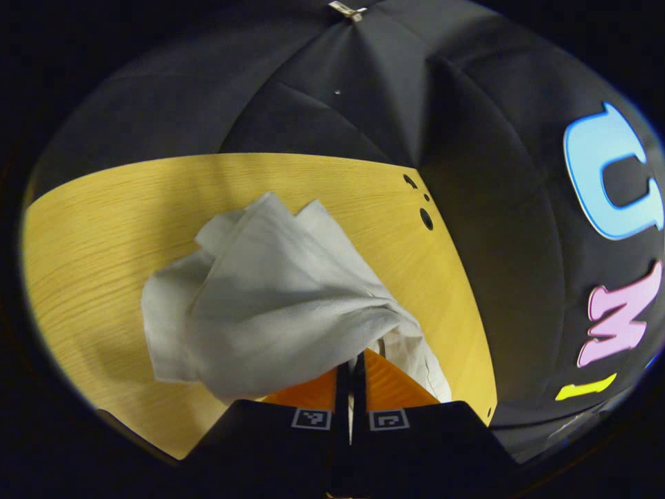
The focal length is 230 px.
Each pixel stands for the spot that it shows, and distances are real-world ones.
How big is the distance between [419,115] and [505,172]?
254mm

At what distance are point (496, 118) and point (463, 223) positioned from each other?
31.3cm

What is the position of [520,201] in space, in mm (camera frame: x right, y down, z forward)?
(400, -122, 339)

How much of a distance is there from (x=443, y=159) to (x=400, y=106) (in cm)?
18.4

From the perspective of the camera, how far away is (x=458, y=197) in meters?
0.469

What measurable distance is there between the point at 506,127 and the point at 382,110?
0.290 m

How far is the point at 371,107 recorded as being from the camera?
1.380ft

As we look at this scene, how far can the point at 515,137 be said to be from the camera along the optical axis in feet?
0.925

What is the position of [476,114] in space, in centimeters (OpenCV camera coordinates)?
(30.8, -34.7, 32.3)

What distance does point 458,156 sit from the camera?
41.7 cm

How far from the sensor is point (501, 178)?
0.356m

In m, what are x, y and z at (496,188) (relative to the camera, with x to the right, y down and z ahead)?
(0.358, -0.158, 0.375)

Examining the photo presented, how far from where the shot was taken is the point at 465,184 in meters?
0.436

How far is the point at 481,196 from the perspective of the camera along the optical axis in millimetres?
415

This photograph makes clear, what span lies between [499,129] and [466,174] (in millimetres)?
156

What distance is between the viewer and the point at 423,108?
15.50 inches

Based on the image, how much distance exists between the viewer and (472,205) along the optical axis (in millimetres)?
445
